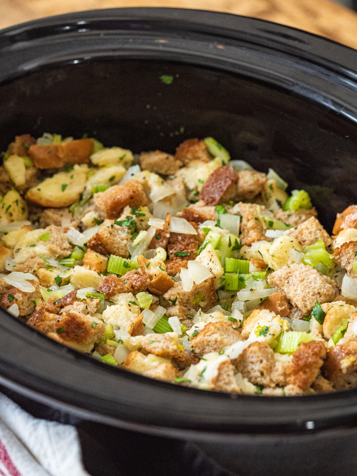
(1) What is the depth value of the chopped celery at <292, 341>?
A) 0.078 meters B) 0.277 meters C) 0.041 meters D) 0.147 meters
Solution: B
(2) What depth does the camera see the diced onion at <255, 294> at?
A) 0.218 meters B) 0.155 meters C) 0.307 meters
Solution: C
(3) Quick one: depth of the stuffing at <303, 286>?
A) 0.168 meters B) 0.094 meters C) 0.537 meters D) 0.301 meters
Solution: D
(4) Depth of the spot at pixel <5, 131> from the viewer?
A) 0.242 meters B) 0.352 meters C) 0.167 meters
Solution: B
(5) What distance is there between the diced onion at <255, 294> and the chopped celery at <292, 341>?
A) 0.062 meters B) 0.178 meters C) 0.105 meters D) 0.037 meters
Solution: D
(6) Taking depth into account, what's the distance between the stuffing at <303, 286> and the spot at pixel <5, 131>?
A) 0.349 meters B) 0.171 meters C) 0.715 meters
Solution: B
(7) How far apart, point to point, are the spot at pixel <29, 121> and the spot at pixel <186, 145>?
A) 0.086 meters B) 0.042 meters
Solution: A
